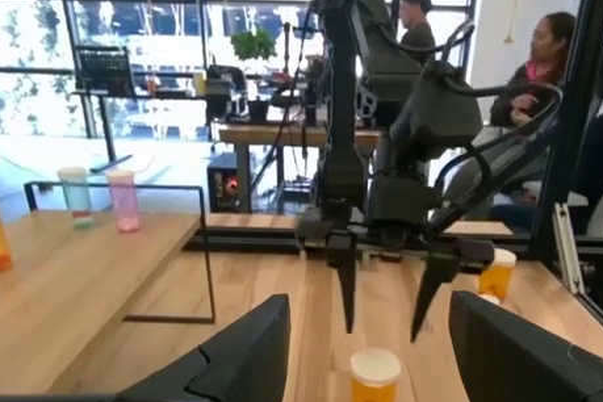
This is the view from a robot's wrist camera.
Q: Distance and direction, both horizontal and vertical, from the gripper's aim to the bottle (metres)?
A: right: 0.028 and down: 0.198
Q: How much reach is still needed along the approach axis to get level with the bottle (metres)? Number only.
A: 0.211
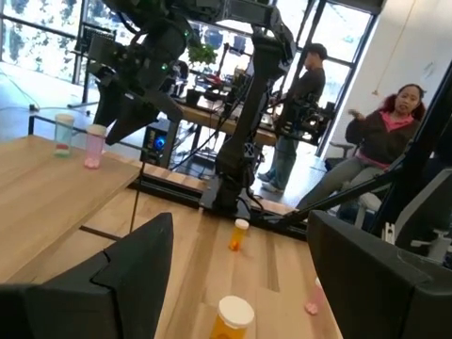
Q: How much reach is still needed along the approach axis to get level with the green bottle at (63, 132) (metres)? Number only.
A: 0.349
